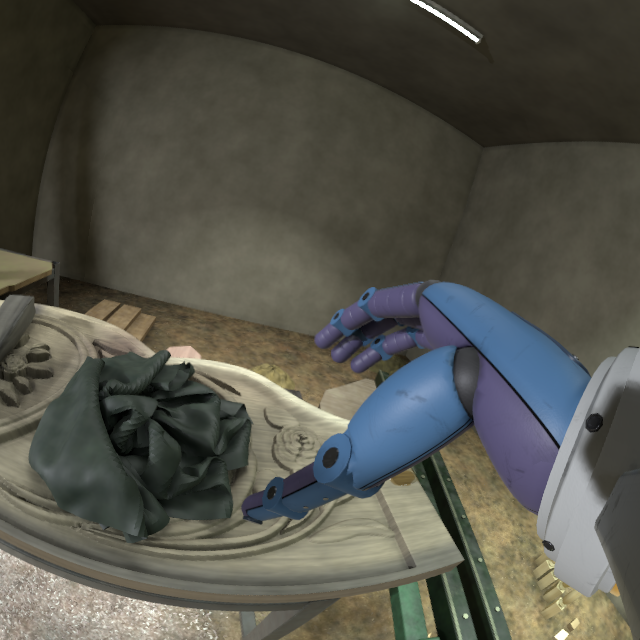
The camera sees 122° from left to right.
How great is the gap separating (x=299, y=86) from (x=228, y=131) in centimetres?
78.3

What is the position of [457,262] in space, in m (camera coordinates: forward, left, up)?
(2.983, -1.482, 0.620)

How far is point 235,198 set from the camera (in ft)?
8.183

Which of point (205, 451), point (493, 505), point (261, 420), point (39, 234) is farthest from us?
point (39, 234)

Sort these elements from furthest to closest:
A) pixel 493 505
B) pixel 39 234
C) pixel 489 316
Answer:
pixel 39 234 → pixel 493 505 → pixel 489 316

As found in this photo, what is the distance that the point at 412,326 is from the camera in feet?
0.581

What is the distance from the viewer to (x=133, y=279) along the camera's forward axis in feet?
8.330

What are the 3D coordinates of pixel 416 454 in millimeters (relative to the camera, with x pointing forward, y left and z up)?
(83, -30, -41)

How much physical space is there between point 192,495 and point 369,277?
292.7 cm

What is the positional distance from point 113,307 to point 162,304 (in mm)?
662

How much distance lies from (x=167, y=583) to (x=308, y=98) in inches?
121.38

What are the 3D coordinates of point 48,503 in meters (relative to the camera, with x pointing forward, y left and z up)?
(0.182, 0.286, -0.193)

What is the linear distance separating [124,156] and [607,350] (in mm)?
4096

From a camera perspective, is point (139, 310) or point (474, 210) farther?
point (474, 210)

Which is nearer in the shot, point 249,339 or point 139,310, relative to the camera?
point 139,310

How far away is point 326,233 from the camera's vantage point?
279.8 centimetres

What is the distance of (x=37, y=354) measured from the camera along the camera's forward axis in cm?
36.2

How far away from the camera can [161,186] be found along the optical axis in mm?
2289

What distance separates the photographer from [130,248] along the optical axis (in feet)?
7.953

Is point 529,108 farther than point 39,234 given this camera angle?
No

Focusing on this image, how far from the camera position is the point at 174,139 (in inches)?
84.61

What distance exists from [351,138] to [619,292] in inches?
100.85

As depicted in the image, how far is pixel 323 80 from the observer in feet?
7.222
